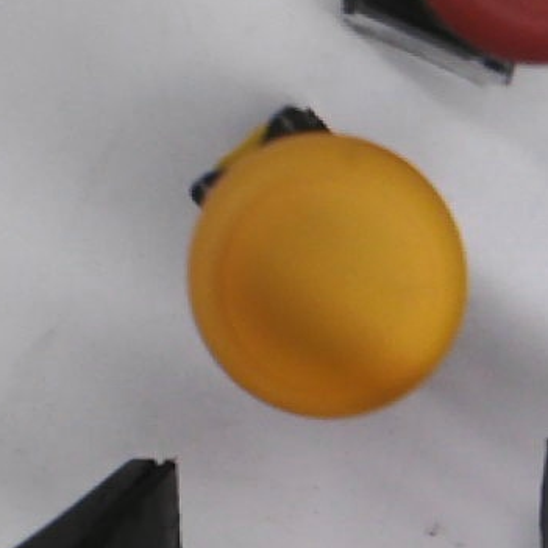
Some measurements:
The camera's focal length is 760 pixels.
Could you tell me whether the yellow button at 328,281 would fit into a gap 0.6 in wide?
no
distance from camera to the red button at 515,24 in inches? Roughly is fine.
4 in
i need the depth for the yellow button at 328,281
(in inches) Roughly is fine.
4 in
